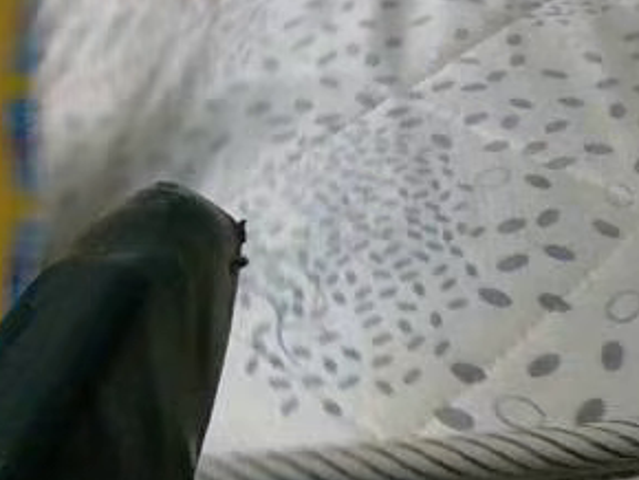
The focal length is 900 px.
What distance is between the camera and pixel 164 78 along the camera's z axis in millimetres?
332

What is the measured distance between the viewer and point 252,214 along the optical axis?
266 mm

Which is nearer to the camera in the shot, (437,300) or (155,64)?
(437,300)

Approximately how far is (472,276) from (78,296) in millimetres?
170

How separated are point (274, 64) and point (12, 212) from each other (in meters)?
0.145

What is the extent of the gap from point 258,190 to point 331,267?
0.142ft

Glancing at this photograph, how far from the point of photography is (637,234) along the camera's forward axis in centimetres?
23.6

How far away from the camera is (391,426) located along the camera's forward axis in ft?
0.665

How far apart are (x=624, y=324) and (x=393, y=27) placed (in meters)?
0.168

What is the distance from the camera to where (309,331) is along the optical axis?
0.746ft

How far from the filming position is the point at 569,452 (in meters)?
0.190

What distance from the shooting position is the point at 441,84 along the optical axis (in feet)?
1.001

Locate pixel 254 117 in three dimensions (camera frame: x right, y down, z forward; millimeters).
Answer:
(-21, -41, 305)

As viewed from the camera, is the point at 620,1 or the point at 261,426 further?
the point at 620,1

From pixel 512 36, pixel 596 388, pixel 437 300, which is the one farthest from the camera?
pixel 512 36

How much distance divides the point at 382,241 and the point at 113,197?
86 mm

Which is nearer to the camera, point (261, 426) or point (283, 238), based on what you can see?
point (261, 426)

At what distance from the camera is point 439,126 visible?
0.942 ft

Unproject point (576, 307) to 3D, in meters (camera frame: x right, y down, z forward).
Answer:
(0.064, 0.017, 0.220)

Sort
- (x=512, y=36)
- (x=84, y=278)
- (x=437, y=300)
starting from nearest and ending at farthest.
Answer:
(x=84, y=278) → (x=437, y=300) → (x=512, y=36)

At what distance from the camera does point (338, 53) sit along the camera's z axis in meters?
0.330

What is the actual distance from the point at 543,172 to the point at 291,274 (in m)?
0.081

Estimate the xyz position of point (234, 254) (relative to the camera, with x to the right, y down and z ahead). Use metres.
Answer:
(-0.009, 0.002, 0.106)
